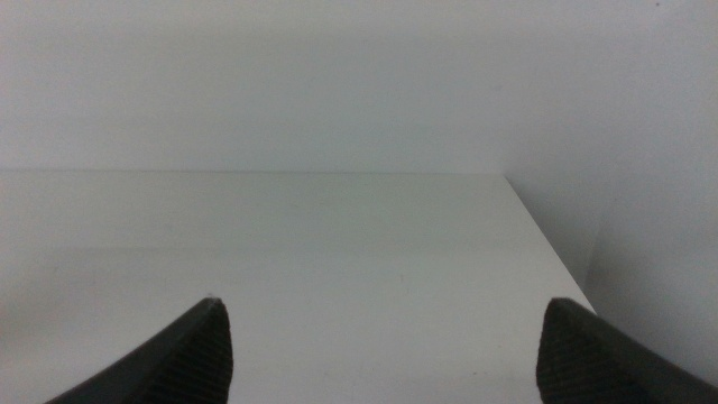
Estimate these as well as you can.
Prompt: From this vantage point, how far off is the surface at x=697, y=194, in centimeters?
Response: 52.5 centimeters

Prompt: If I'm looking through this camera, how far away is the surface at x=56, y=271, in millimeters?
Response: 433 millimeters

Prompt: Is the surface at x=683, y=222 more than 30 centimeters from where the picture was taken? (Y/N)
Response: Y

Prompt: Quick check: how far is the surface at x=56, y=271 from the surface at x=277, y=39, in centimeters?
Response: 32.4 centimeters

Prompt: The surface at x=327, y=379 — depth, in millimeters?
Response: 342 millimeters

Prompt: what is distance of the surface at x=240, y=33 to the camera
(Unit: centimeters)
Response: 56.7 centimeters

